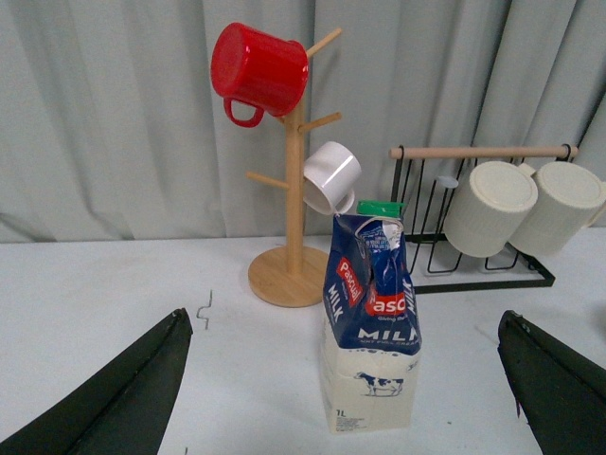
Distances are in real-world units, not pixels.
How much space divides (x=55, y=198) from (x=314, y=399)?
1.475 ft

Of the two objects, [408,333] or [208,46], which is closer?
[408,333]

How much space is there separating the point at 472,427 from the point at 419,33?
43.2 cm

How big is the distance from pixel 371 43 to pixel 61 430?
1.542ft

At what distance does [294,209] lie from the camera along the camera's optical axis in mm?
455

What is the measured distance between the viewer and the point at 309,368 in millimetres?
396

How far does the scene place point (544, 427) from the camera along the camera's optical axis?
0.273ft

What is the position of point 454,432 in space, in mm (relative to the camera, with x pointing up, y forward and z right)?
(-179, 338, 137)

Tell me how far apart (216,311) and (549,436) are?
1.373 feet

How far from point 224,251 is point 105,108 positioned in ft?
0.811

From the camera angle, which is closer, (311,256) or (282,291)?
(282,291)

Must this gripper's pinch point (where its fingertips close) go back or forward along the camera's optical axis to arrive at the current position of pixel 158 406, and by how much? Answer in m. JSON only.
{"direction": "back", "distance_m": 0.018}

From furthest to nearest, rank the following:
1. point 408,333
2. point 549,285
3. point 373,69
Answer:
point 549,285 > point 373,69 > point 408,333

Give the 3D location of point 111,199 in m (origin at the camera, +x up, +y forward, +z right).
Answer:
(0.049, 0.541, -0.276)

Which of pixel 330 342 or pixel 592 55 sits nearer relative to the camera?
pixel 330 342

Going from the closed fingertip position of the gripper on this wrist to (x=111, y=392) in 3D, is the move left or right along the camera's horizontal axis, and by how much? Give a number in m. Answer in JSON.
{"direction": "left", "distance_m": 0.044}

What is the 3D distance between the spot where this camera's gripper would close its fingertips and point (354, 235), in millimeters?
155

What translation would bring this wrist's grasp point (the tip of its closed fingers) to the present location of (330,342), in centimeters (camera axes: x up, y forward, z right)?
(-6.7, 20.5, 1.4)

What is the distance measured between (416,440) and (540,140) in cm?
45.4

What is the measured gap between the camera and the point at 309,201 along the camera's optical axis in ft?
1.608

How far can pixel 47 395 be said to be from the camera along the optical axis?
36.5 centimetres

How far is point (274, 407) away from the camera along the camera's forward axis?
0.357m

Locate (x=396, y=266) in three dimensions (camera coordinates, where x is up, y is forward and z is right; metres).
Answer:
(-0.021, 0.240, 0.059)

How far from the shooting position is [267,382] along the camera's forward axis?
380 mm

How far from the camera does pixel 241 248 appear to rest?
58.3 centimetres

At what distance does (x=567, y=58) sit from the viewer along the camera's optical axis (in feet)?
1.560

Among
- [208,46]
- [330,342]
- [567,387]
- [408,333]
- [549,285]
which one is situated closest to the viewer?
[567,387]
